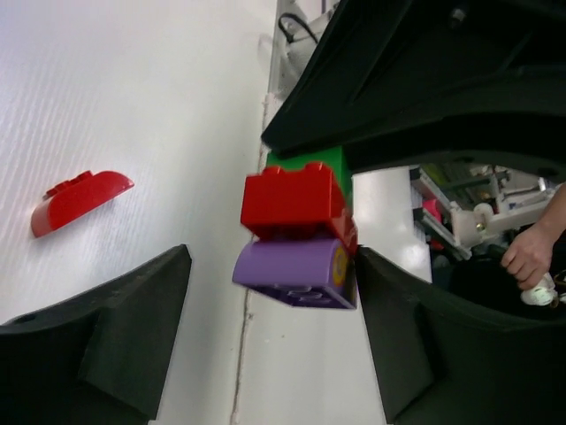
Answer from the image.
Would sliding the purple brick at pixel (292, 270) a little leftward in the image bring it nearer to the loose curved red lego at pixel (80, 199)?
yes
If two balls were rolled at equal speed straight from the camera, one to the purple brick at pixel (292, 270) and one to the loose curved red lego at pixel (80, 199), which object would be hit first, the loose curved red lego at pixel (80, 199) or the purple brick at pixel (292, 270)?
the purple brick
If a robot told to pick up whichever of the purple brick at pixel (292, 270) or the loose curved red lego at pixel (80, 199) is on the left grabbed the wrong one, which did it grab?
the purple brick
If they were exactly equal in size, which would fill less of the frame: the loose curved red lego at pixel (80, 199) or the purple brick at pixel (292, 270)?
the loose curved red lego
